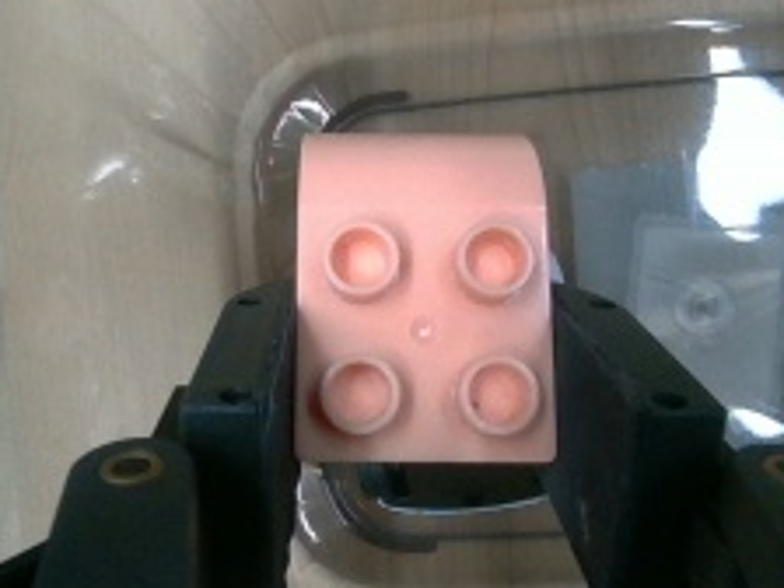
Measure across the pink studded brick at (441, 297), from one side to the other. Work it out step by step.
True size ~ 3.5 cm
Edge pixels: (295, 297), (551, 297)
Size in the image = 551 - 295 = 256 px
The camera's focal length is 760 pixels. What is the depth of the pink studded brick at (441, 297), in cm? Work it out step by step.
Distance = focal length * true size / size in the image = 760 * 3.5 / 256 = 10.4 cm
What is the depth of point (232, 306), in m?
0.10
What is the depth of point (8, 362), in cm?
18.1
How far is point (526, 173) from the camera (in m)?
0.11
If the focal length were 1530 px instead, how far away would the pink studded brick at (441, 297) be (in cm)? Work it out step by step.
Distance = focal length * true size / size in the image = 1530 * 3.5 / 256 = 20.9 cm
